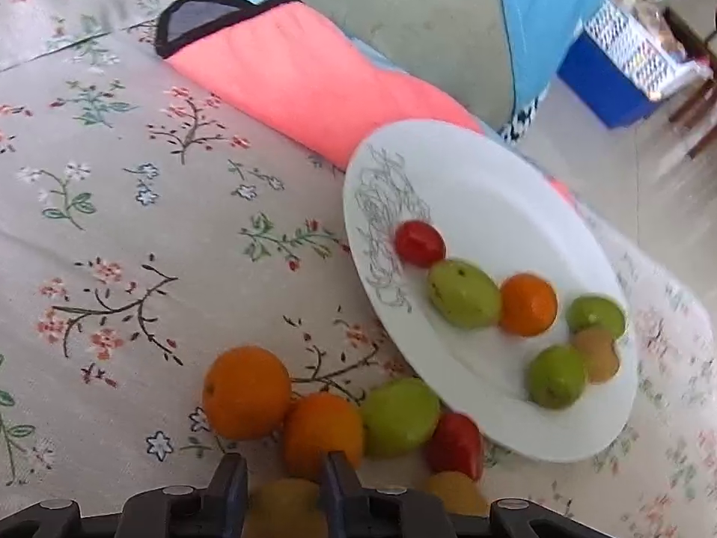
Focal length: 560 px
**If the arm was aimed at the red cherry tomato @ column 418, row 242 but stopped at the orange @ column 248, row 384, on which side of its target did it miss, right or left?**
Left

**From the camera's view, which way should the orange @ column 248, row 384 be slid if it is meant to get closer to the red cherry tomato @ column 418, row 242 sideways: left or right?**
Right

**With y measured upward from the image's bottom edge, is the y of the orange @ column 248, row 384 greater than the y of the red cherry tomato @ column 418, row 242?**
No

